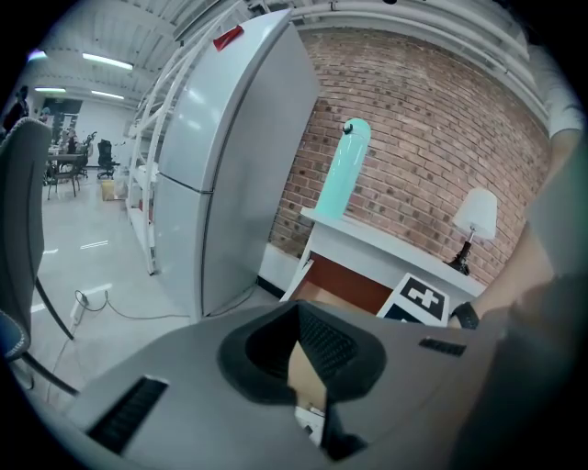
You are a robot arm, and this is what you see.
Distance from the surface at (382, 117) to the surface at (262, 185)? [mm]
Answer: It's about 821 millimeters.
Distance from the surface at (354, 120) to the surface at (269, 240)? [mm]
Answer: It's about 875 millimeters.
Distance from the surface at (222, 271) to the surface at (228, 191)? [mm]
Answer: It's about 379 millimeters.
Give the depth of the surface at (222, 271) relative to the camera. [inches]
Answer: I'd estimate 24.0 inches.
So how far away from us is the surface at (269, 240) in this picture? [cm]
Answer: Roughly 99.5 centimeters from the viewpoint.
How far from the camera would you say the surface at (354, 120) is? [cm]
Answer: It's roughly 23.1 centimeters from the lens.
